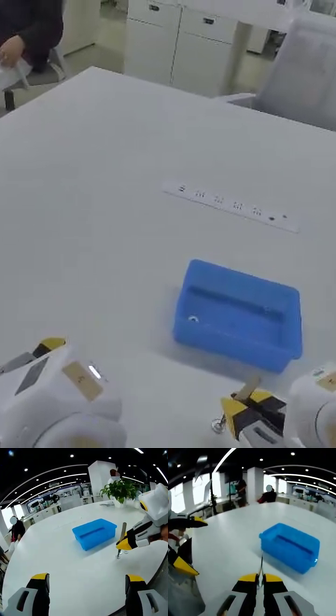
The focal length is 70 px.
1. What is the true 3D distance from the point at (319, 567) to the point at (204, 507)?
87.1 cm
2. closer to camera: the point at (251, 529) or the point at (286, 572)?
the point at (286, 572)
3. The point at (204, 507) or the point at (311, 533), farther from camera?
the point at (204, 507)
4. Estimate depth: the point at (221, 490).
353.5 cm
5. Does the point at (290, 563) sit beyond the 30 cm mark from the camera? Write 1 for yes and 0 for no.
0
